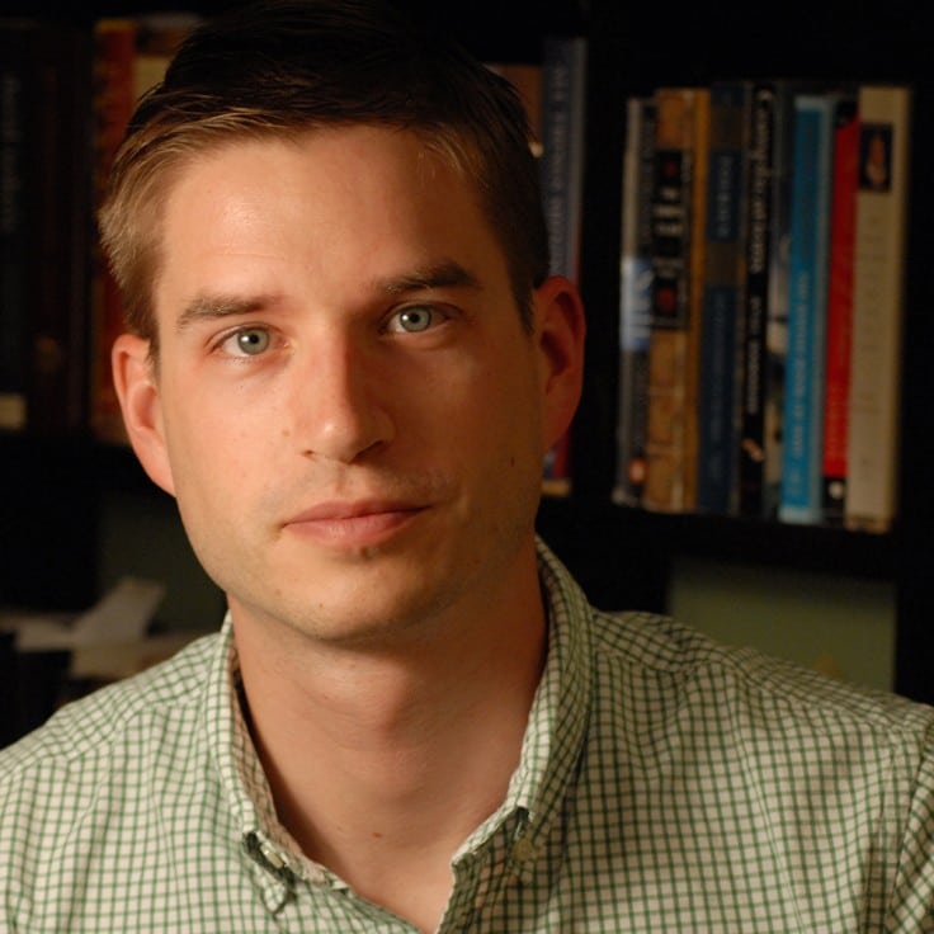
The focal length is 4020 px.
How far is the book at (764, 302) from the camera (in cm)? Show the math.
Edge pixels: (769, 83), (758, 515)
Physical size ≈ 22.4 cm
Apparent size = √((769 - 758)² + (515 - 83)²) = 432 px
Depth = focal length × physical size / apparent size = 4020 × 22.4 / 432 = 208.4 cm
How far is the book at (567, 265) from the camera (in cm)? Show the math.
Edge pixels: (561, 40), (561, 493)
Physical size ≈ 24.1 cm
Apparent size = 493 - 40 = 453 px
Depth = focal length × physical size / apparent size = 4020 × 24.1 / 453 = 213.9 cm
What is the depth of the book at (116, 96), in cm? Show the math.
Edge pixels: (168, 13), (94, 435)
Physical size ≈ 24.3 cm
Apparent size = √((168 - 94)² + (435 - 13)²) = 428 px
Depth = focal length × physical size / apparent size = 4020 × 24.3 / 428 = 228.2 cm
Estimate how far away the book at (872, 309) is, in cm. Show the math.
Edge pixels: (883, 87), (869, 531)
Physical size ≈ 22.8 cm
Apparent size = √((883 - 869)² + (531 - 87)²) = 444 px
Depth = focal length × physical size / apparent size = 4020 × 22.8 / 444 = 206.4 cm
